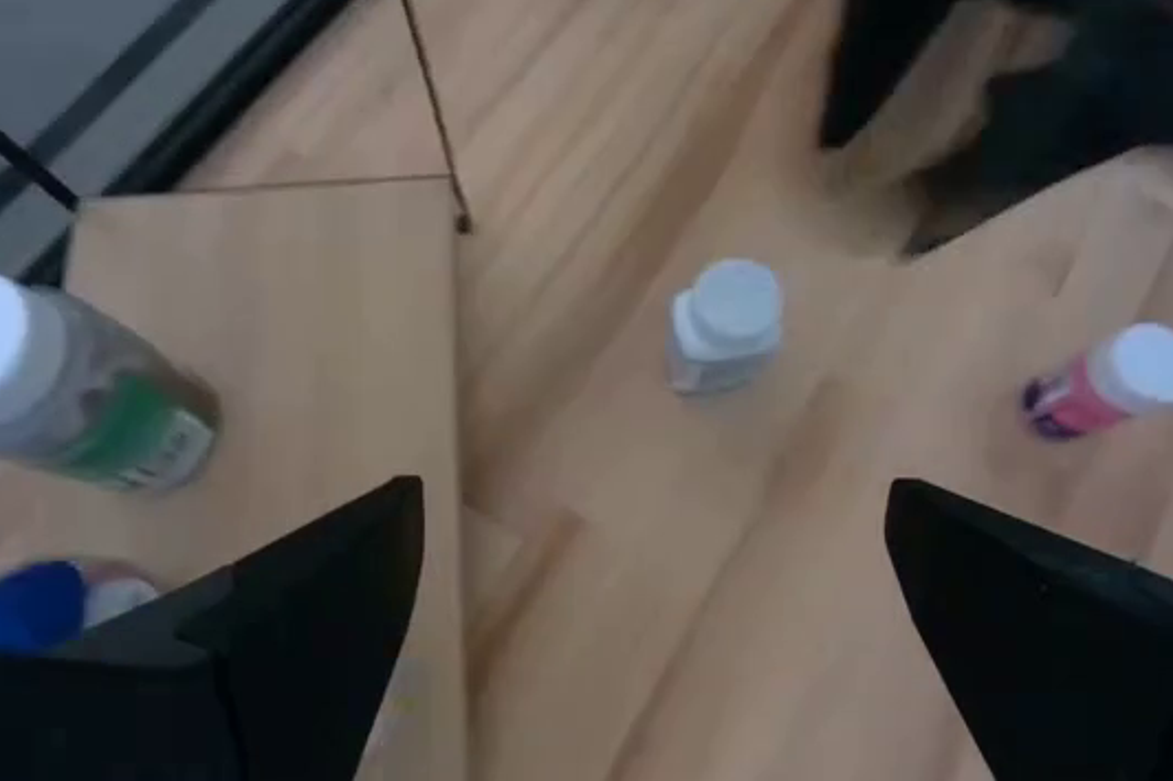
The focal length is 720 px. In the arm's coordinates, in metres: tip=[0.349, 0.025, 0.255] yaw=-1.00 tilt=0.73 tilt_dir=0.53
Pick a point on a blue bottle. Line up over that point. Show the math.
Blue bottle: at (12, 606)
Going straight down, the gripper lands at: (600, 628)
Error right in the picture ≈ -0.193 m
Error up in the picture ≈ -0.003 m
Picture right, in the arm's axes = (cos(yaw), sin(yaw)) = (cos(-1.00), sin(-1.00)) = (0.540, -0.841)
Picture up, in the arm's axes = (-sin(yaw), cos(yaw)) = (0.841, 0.540)
Move = error right × picture right + error up × picture up = -0.193 × (0.540, -0.841) + (-0.003) × (0.841, 0.540) = (-0.107, 0.161) m
Target = tip + move = (0.349, 0.025) + (-0.107, 0.161) = (0.242, 0.186) m
Length of the move = √((-0.107)² + 0.161²) = 0.193 m
Lined up to begin with (within 0.02 m)? 0.193 ≥ 0.02, so no
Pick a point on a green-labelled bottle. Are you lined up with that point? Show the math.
Green-labelled bottle: at (42, 397)
Going straight down, the gripper lands at: (600, 628)
Error right in the picture ≈ -0.186 m
Error up in the picture ≈ 0.060 m
Picture right, in the arm's axes = (cos(yaw), sin(yaw)) = (cos(-1.00), sin(-1.00)) = (0.540, -0.841)
Picture up, in the arm's axes = (-sin(yaw), cos(yaw)) = (0.841, 0.540)
Move = error right × picture right + error up × picture up = -0.186 × (0.540, -0.841) + 0.060 × (0.841, 0.540) = (-0.050, 0.189) m
Target = tip + move = (0.349, 0.025) + (-0.050, 0.189) = (0.299, 0.214) m
Length of the move = √((-0.050)² + 0.189²) = 0.196 m
Lined up (within 0.02 m)? 0.196 ≥ 0.02, so no
